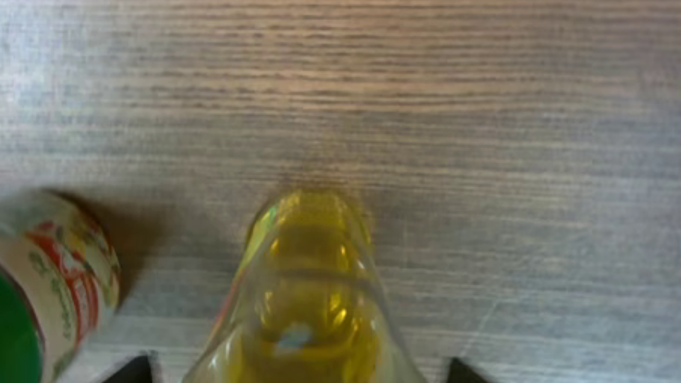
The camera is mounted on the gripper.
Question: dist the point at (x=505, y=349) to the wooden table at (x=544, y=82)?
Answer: They're about 10.4 centimeters apart.

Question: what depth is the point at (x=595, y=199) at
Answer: 19.0 centimeters.

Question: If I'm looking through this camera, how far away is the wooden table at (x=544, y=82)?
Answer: The wooden table at (x=544, y=82) sits about 18.1 centimeters away.

